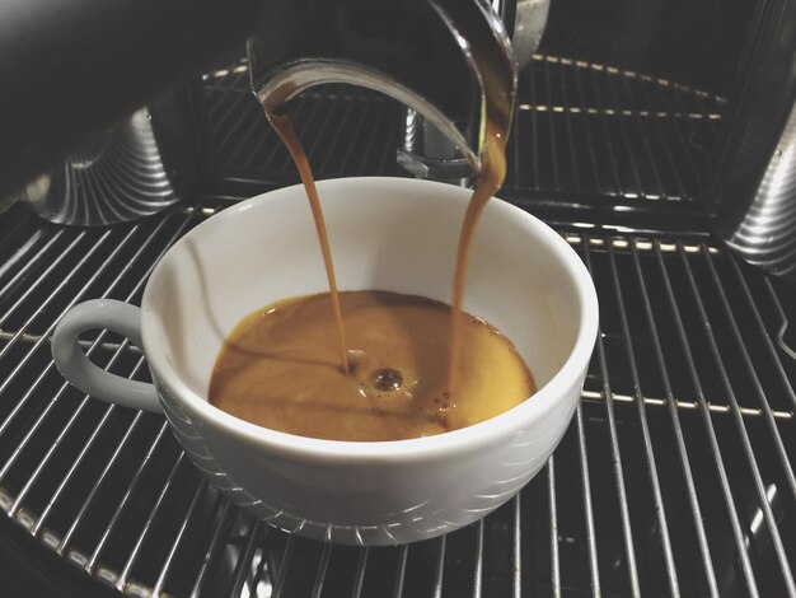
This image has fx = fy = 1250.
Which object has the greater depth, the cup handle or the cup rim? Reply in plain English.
Of the two, the cup handle and the cup rim, the farther is the cup handle.

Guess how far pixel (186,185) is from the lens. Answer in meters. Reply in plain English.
The range from the camera to pixel (186,185) is 0.371 metres.

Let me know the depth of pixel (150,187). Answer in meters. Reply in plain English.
The picture puts pixel (150,187) at a depth of 0.364 metres.

